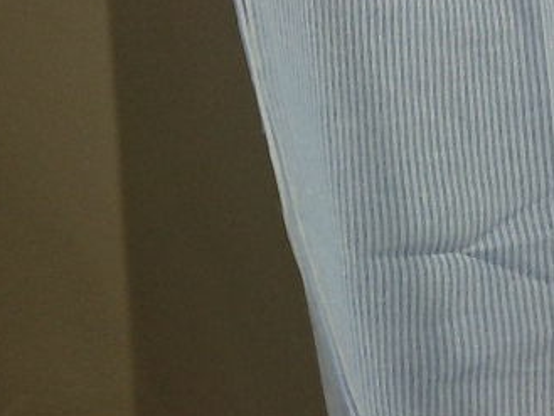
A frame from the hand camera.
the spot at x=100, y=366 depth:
215 mm
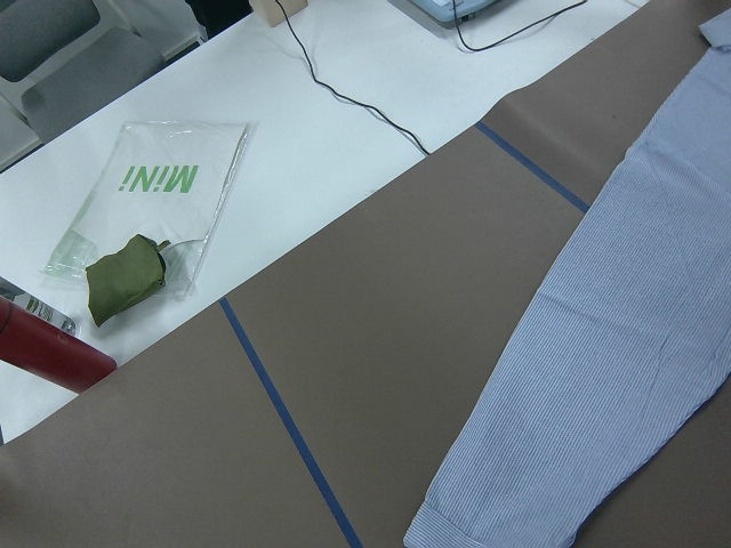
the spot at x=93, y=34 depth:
1911 mm
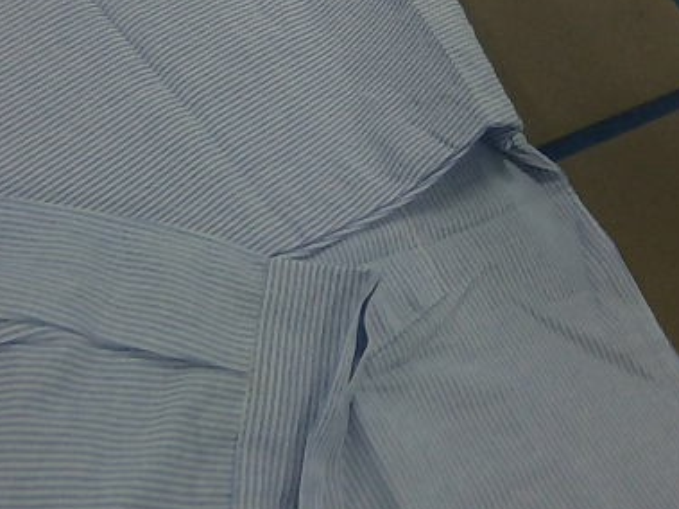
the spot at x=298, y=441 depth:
276 mm
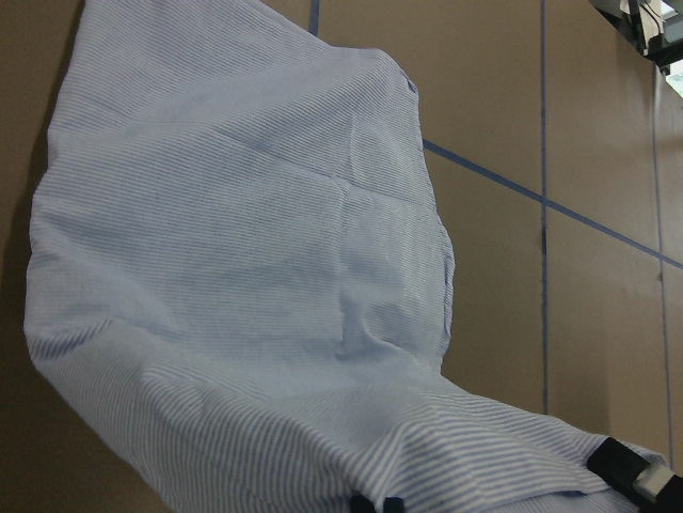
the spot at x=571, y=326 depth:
693 mm
